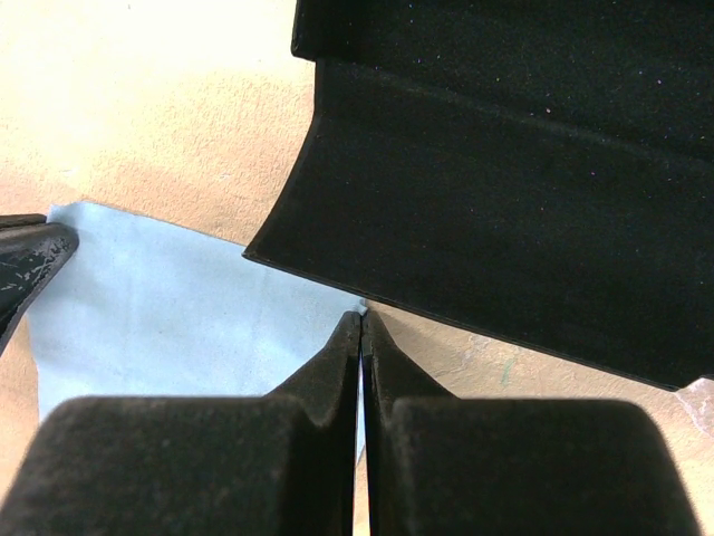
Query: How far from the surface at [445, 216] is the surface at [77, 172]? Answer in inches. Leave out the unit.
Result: 4.9
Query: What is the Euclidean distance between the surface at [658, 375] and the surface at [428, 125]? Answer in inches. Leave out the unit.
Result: 3.4
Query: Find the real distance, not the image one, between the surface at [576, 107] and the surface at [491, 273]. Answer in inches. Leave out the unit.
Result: 2.1
